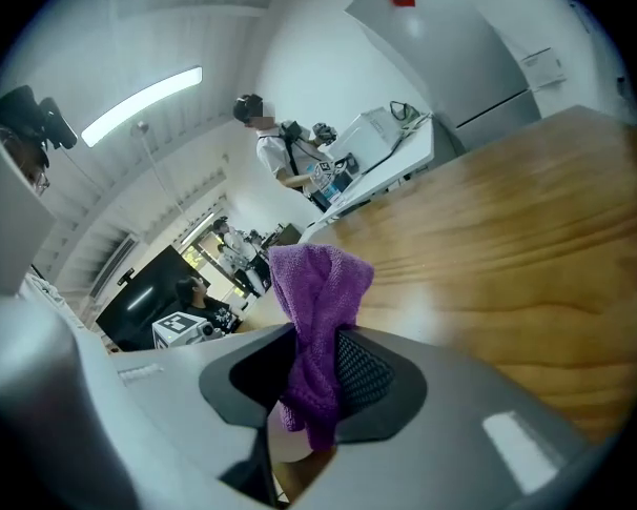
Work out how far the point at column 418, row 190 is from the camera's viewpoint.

~317 mm.

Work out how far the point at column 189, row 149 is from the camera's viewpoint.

~2054 mm.

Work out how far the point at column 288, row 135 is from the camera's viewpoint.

~918 mm.

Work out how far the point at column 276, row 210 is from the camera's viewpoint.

~3608 mm.

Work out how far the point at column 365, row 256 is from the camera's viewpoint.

~312 mm.

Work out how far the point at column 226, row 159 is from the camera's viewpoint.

~3162 mm.

